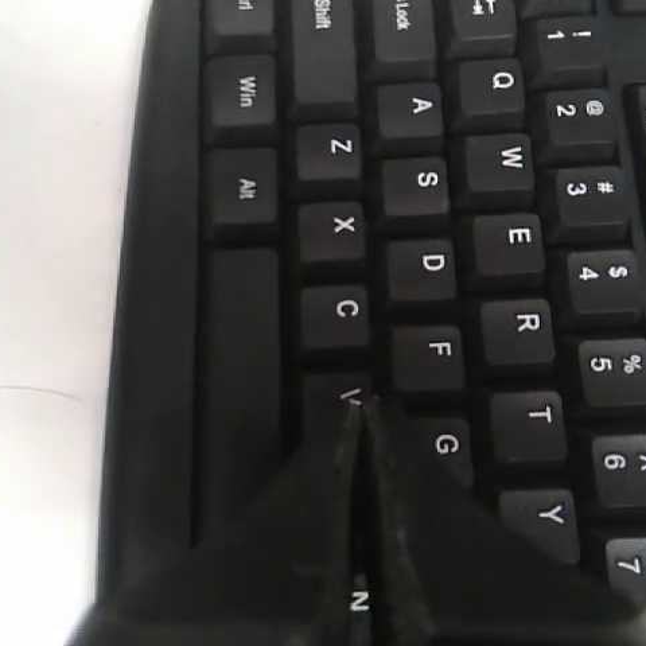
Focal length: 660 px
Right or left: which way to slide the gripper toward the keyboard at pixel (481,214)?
right

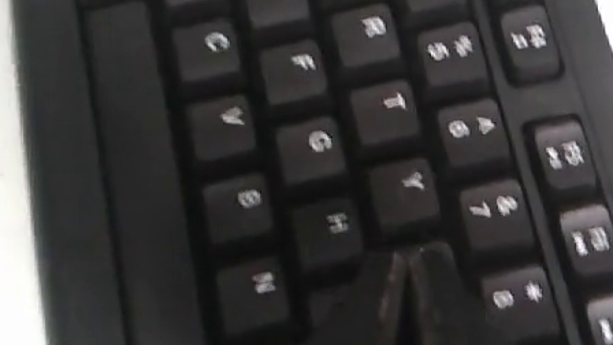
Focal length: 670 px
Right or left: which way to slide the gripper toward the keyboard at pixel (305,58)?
left

